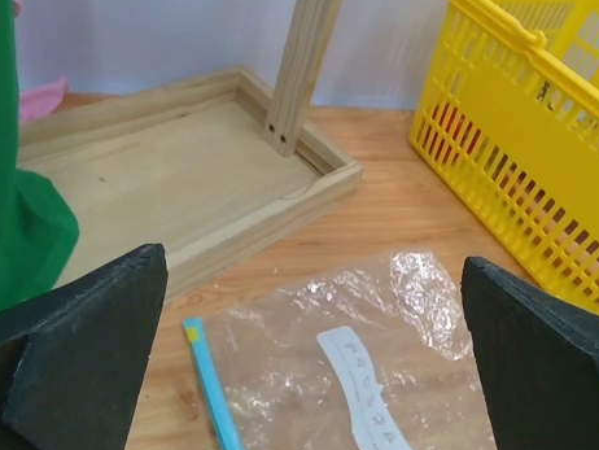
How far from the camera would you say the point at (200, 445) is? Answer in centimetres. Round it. About 40 centimetres.
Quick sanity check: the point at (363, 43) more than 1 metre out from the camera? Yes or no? No.
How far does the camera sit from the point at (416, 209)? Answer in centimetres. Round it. About 65 centimetres.
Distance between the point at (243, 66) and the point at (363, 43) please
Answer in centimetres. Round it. About 18 centimetres.
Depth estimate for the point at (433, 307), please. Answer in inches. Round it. About 21 inches.
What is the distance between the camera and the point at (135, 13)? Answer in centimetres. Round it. About 60 centimetres.
